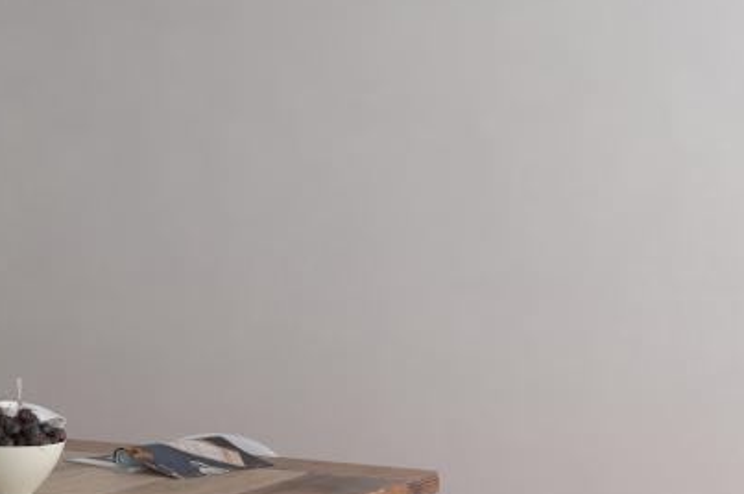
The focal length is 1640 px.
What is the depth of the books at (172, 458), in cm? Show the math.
Edges: (72, 457), (271, 464)
Actual size ≈ 31.9 cm
Size in the image = sqrt((271 - 72)^2 + (464 - 457)^2) = 199 px
Distance = focal length * actual size / size in the image = 1640 * 31.9 / 199 = 262.9 cm
